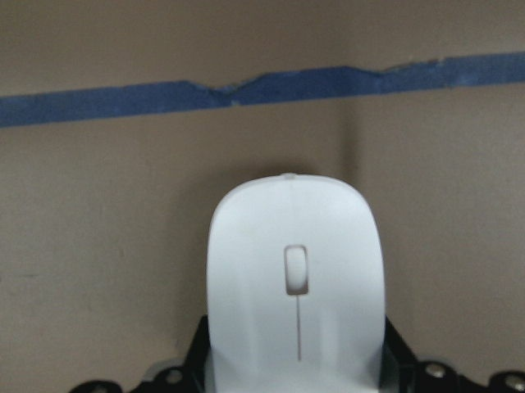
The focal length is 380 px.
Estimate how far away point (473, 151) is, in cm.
14.1
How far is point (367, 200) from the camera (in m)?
0.145
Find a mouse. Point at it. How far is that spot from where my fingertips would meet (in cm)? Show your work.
Where the fingertips would meet: at (292, 333), depth ≈ 16.0 cm
Mouse: at (296, 280), depth ≈ 12.4 cm
Forward = object depth - fingertip depth = 12.4 - 16.0 = -3.6 cm
Right of the fingertips ≈ -0.1 cm
Down from the fingertips ≈ -3.0 cm
Total distance = sqrt(forward^2 + right^2 + down^2) = sqrt((-3.6)^2 + (-0.1)^2 + (-3.0)^2) = 4.7 cm
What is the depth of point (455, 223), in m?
0.149
